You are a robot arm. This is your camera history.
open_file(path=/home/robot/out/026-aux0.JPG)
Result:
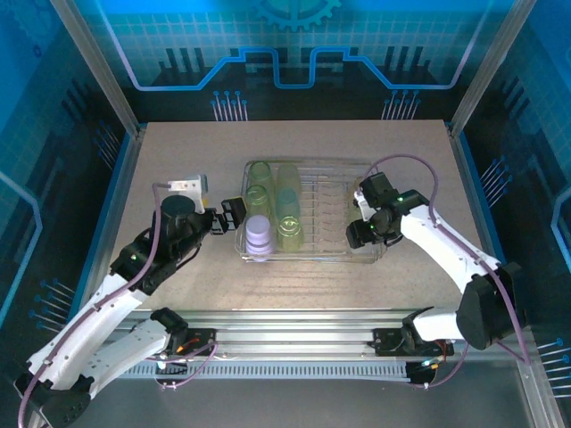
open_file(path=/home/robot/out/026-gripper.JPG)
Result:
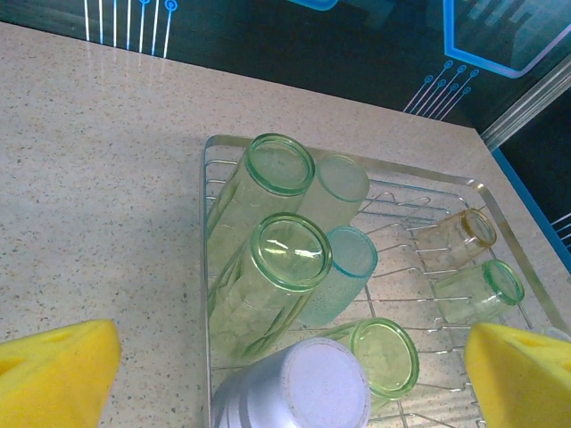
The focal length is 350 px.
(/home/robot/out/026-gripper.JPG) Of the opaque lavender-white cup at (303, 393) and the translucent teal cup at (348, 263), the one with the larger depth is the translucent teal cup.
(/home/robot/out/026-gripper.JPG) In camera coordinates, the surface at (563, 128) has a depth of 74 centimetres.
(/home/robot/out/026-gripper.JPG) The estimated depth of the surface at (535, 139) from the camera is 79 centimetres.
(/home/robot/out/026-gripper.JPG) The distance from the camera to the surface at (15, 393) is 6 centimetres.
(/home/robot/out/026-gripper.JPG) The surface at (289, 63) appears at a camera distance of 62 centimetres.
